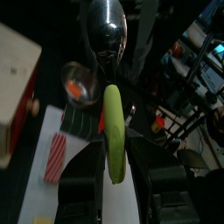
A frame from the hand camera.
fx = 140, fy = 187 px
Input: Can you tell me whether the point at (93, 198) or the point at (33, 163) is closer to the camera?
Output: The point at (93, 198).
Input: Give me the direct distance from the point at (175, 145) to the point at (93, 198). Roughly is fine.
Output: 1683 millimeters.
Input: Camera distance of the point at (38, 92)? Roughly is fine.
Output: 346 millimeters.
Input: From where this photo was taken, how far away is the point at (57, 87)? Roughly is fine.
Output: 385 millimeters.
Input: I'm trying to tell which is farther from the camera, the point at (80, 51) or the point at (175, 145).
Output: The point at (175, 145).
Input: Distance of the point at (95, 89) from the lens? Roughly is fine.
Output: 414 millimeters.
